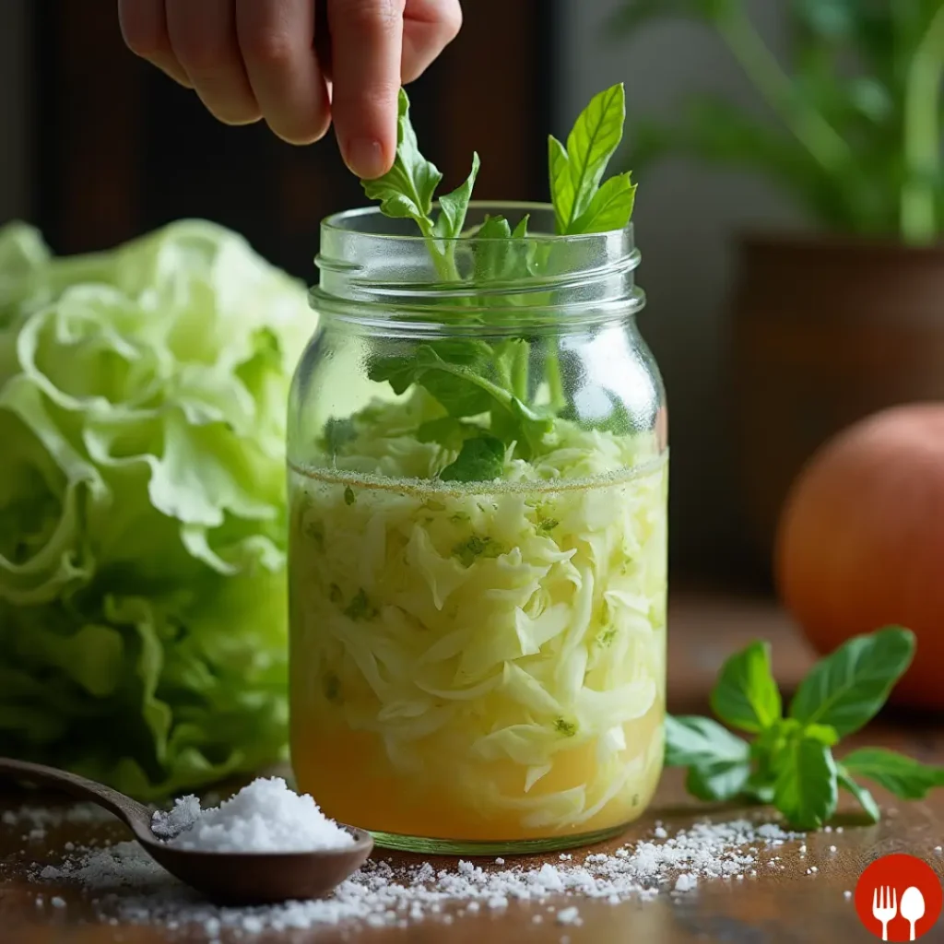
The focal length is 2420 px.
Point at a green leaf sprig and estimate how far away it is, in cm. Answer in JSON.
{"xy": [499, 258], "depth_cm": 60.2}
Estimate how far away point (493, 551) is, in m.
0.599
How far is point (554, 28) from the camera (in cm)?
95.7
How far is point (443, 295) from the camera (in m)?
0.604
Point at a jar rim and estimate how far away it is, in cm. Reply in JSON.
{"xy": [474, 206], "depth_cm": 66.3}
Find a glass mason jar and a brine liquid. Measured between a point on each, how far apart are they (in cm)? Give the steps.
Glass mason jar: at (477, 539), depth ≈ 59.8 cm
Brine liquid: at (479, 654), depth ≈ 59.9 cm
Difference across the image ≈ 2.8 cm
Depth difference = 59.9 - 59.8 = 0.1 cm
Straight-line distance = √(difference across the image² + depth difference²) = √(2.8² + 0.1²) = 2.8 cm
